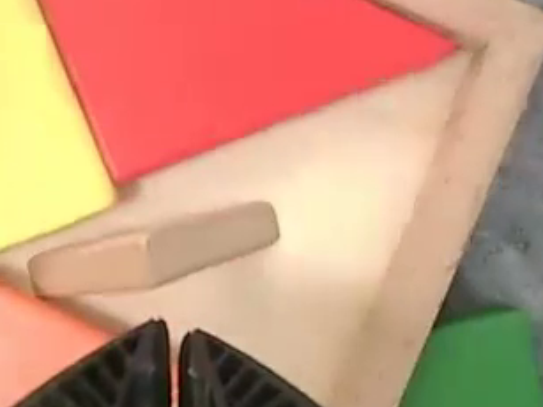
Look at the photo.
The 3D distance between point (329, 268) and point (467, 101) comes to 4.2 cm.
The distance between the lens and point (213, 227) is 15.2 cm.
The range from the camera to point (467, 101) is 16.2 cm.
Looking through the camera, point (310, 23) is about 15.5 cm away.
